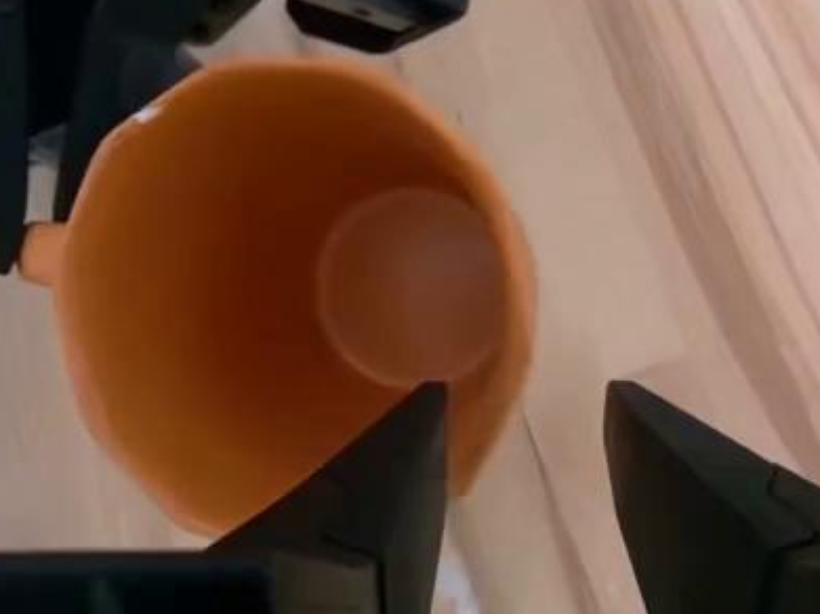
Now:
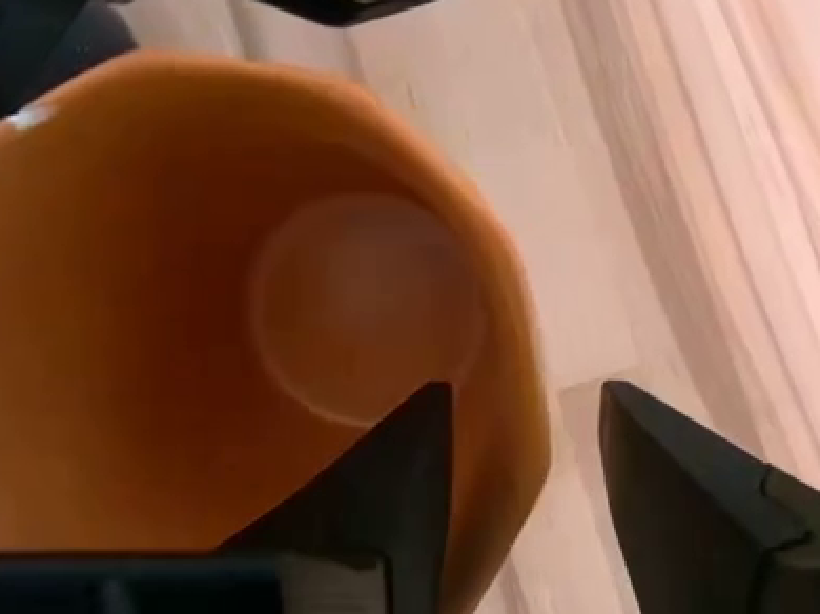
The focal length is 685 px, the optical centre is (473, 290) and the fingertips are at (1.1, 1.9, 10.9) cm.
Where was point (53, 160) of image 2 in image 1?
[167, 151]
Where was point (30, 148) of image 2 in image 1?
[151, 139]
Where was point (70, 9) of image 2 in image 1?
[170, 46]
